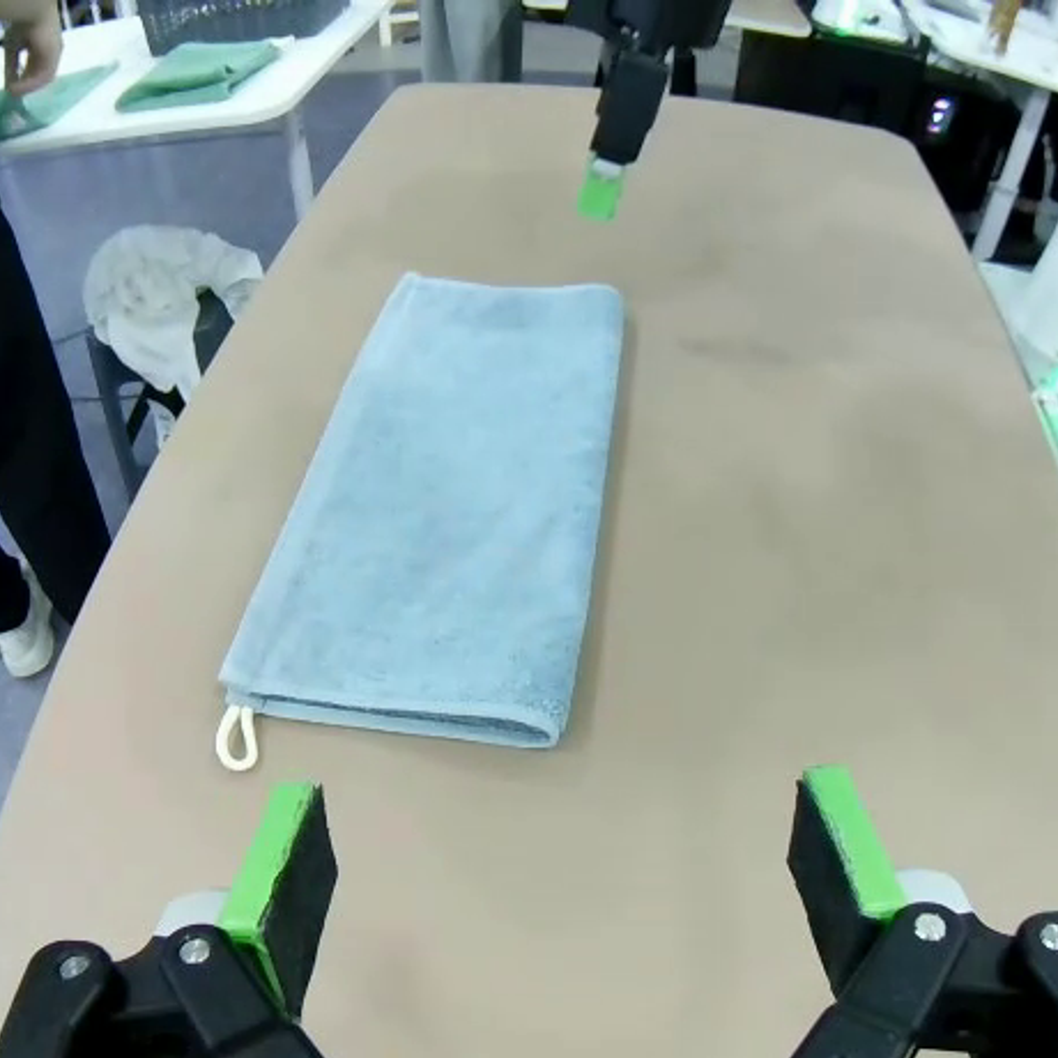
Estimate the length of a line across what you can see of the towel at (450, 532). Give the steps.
Physical span: about 17.8 cm
Opposite edges: (290, 511), (597, 552)
Span in the image = sqrt((597 - 290)^2 + (552 - 511)^2) = 310 px
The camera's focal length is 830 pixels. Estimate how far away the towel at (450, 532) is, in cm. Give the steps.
Distance from the camera = focal length * physical span / span in the image = 830 * 17.8 / 310 = 47.7 cm
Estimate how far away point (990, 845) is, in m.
0.356
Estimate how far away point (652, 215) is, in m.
0.673
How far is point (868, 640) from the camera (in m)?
0.426
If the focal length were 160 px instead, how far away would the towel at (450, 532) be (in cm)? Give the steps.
Distance from the camera = focal length * physical span / span in the image = 160 * 17.8 / 310 = 9.2 cm
